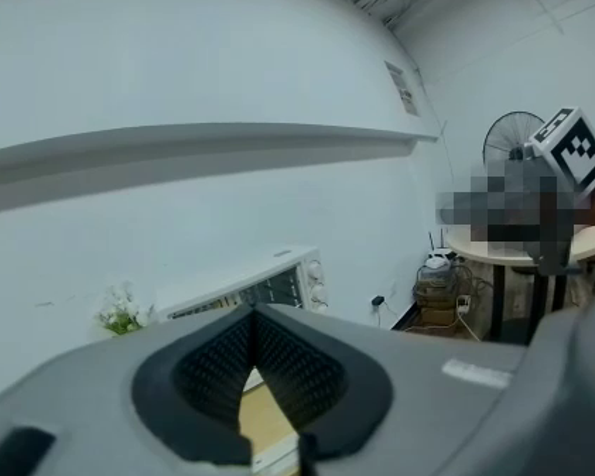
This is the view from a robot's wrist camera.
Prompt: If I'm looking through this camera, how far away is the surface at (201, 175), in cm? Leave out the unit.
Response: 75.3

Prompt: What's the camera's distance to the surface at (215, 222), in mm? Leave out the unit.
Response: 792

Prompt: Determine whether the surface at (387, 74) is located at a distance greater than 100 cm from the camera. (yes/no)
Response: Yes.

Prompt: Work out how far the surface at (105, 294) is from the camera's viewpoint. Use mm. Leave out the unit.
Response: 543

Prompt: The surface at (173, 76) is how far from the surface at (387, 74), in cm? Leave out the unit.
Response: 186.0

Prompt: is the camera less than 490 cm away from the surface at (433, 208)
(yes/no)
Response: Yes.

